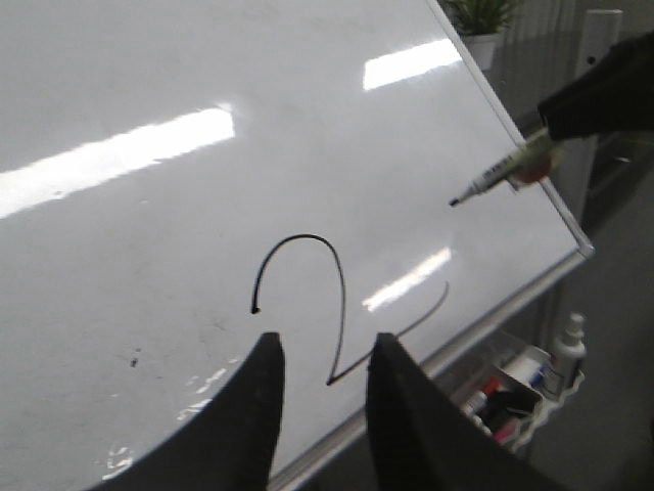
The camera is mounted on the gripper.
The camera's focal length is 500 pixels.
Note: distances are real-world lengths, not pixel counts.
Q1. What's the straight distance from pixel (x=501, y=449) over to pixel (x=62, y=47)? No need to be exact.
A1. Approximately 0.48 metres.

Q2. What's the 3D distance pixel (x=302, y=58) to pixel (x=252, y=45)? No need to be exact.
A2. Approximately 0.06 metres.

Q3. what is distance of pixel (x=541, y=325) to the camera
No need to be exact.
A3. Approximately 0.78 metres.

